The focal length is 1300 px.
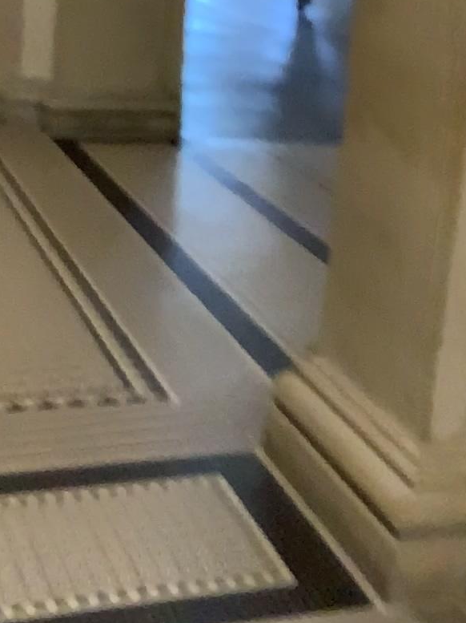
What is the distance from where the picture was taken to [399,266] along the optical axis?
8.89 ft

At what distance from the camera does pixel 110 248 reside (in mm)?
4762

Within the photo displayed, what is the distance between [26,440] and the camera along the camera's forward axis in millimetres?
3203

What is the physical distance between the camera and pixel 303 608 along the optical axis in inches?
102

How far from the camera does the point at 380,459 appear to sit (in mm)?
2712

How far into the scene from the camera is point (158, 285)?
4.42 m

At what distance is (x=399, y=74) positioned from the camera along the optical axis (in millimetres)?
2660

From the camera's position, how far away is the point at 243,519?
9.56 ft

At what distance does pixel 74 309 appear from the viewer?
4.16 m
